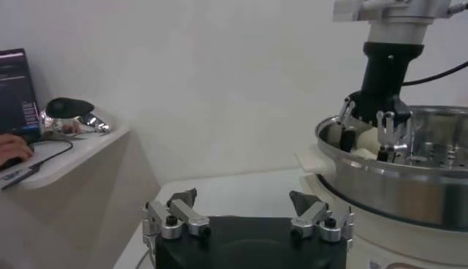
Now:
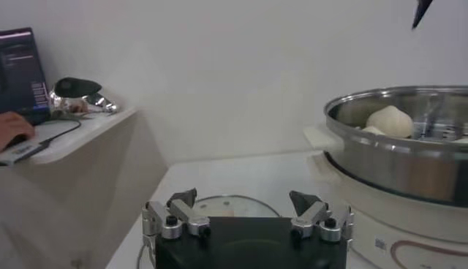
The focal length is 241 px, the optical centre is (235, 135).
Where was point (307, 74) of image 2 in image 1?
[298, 93]
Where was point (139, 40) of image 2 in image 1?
[132, 61]
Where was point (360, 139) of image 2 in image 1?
[351, 162]
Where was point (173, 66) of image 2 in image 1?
[166, 85]
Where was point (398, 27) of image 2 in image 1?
hidden
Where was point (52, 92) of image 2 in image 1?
[43, 112]
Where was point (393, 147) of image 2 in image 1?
[383, 171]
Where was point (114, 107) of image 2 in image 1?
[107, 127]
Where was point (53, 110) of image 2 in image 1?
[44, 131]
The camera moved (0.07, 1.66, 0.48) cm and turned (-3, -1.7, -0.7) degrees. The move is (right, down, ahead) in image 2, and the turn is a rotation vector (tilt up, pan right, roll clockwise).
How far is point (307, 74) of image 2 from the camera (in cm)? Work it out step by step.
Same point in image 1: (298, 93)
Lens distortion: small
With the camera's turn undone = (298, 93) rotated by (3, 1.7, 0.7) degrees = (307, 80)
Shift in y = 80 - 74 = 6 px, too small to triangulate
Estimated depth ≈ 67.5 cm
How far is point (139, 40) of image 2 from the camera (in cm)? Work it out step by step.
Same point in image 1: (132, 61)
Lens distortion: small
With the camera's turn undone = (132, 61) rotated by (3, 1.7, 0.7) degrees = (140, 47)
Shift in y = 47 - 40 = 7 px, too small to triangulate
Estimated depth ≈ 67.7 cm
